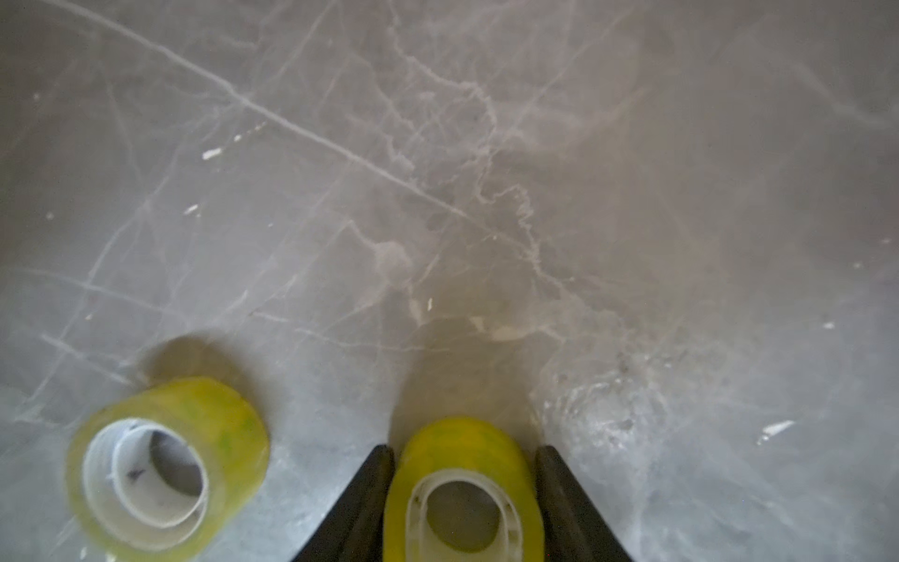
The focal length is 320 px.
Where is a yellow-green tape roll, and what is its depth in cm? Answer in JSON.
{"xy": [145, 520], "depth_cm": 9.2}
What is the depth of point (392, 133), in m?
0.094
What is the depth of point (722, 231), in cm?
9.2
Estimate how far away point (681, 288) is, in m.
0.093
